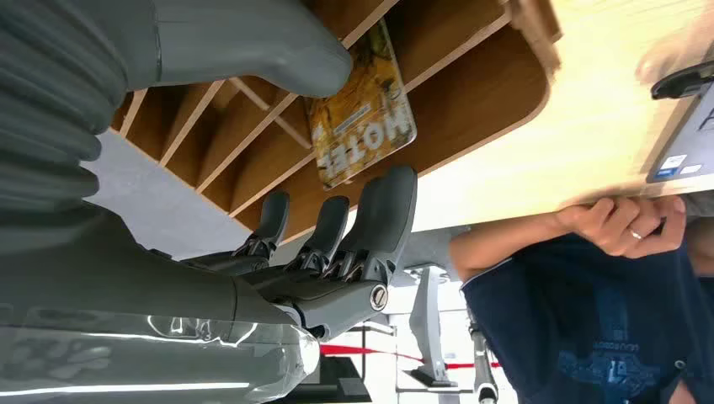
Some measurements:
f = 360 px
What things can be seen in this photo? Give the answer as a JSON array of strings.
["dark grey robot hand", "wooden organizer with compartments", "yellowish-brown item with white lettering", "light wooden table", "person in a dark blue shirt", "part of a grey laptop", "red strip in the background"]
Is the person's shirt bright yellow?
No, the shirt is dark blue.
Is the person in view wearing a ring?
Yes, there is a ring on one of the person's fingers.
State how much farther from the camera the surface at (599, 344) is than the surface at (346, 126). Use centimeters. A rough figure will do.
approx. 40 cm
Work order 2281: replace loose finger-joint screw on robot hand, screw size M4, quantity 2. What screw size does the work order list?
M4
